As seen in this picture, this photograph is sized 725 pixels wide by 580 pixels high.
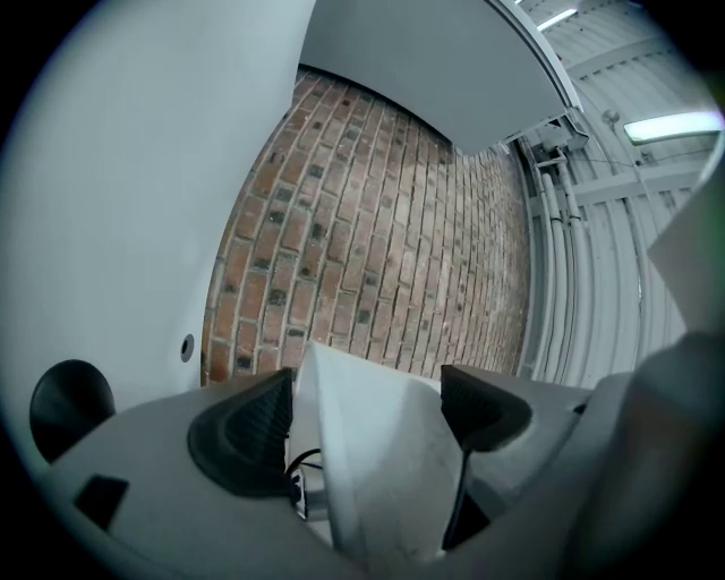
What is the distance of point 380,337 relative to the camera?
49.3cm

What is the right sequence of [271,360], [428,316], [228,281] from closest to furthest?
[228,281] → [271,360] → [428,316]

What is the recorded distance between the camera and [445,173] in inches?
24.84

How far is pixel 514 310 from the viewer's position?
892mm

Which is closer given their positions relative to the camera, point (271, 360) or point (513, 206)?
point (271, 360)

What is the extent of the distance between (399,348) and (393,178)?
563mm

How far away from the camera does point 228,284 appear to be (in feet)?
1.105

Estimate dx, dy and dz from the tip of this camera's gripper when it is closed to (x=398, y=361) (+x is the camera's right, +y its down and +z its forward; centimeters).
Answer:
(9.8, 18.9, 41.0)

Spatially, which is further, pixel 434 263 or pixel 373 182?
pixel 434 263

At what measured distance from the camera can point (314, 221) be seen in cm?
41.9

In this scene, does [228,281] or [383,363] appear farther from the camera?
[383,363]

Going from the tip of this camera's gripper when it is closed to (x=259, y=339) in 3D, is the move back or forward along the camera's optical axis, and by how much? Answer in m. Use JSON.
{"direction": "forward", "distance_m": 0.255}

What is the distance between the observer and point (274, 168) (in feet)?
1.220

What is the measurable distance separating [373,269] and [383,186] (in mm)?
275

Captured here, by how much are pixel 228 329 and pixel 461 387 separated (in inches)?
18.02

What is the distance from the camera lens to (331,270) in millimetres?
438

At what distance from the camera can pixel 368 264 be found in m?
0.480

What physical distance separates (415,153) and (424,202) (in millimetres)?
221

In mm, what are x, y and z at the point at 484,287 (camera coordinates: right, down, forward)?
(566, 1, 719)

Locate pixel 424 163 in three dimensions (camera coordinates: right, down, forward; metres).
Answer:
(0.237, -0.495, 0.580)

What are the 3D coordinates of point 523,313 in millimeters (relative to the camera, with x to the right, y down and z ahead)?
(1152, 192, 974)

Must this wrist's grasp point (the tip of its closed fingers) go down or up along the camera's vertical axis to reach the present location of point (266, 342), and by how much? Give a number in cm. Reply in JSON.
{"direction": "down", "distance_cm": 8.2}

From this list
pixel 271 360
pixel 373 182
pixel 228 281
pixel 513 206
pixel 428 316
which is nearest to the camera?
pixel 228 281

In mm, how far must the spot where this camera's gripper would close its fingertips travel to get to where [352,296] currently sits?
354

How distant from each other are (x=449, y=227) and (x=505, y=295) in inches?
23.29

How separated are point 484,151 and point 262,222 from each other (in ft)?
4.475

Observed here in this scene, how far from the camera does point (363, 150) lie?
474mm
